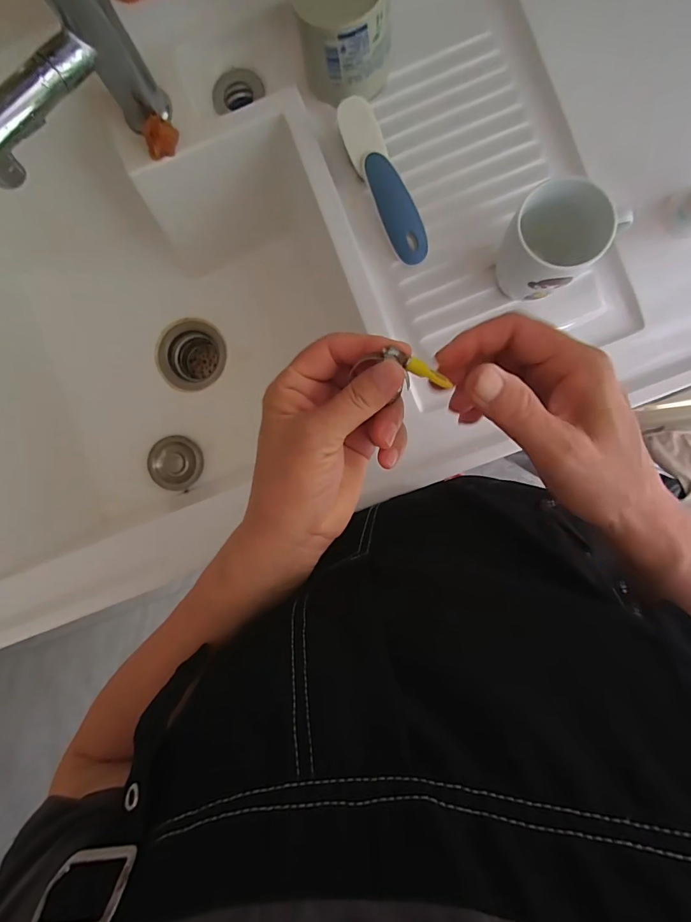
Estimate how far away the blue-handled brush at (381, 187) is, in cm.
44.2
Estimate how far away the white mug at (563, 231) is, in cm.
39.4
